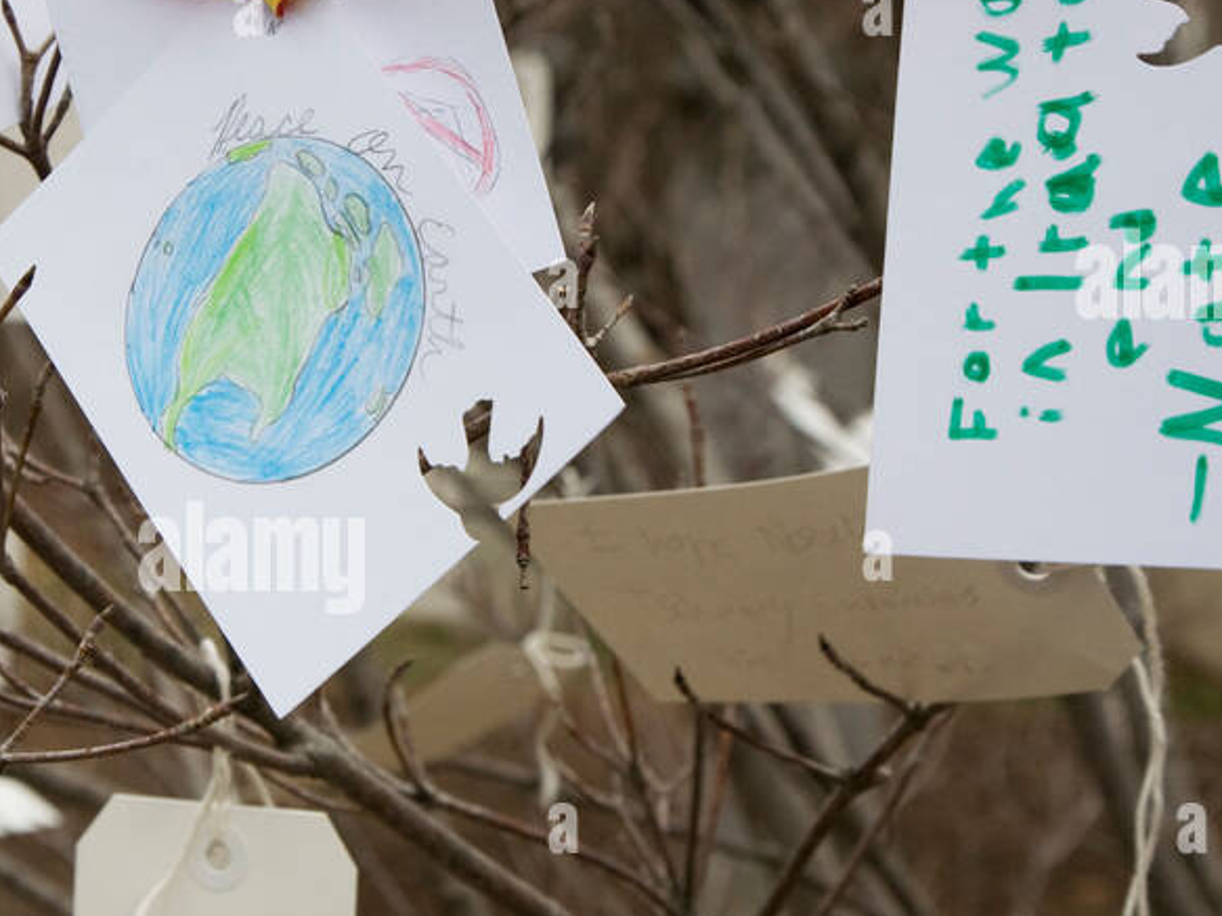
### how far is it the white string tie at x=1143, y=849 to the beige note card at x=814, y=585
The distance of the white string tie at x=1143, y=849 from the beige note card at x=814, y=585 is about 9.1 centimetres.

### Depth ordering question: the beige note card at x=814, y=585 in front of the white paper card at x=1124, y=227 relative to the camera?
no

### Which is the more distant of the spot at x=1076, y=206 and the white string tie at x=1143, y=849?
Comparing the white string tie at x=1143, y=849 and the spot at x=1076, y=206, the more distant object is the white string tie at x=1143, y=849.

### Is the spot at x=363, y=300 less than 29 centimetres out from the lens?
no

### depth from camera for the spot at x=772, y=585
Relative to the camera, the spot at x=772, y=585 sits at a depth of 70.3 centimetres.

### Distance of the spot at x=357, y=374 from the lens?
The depth of the spot at x=357, y=374 is 61.6 centimetres.

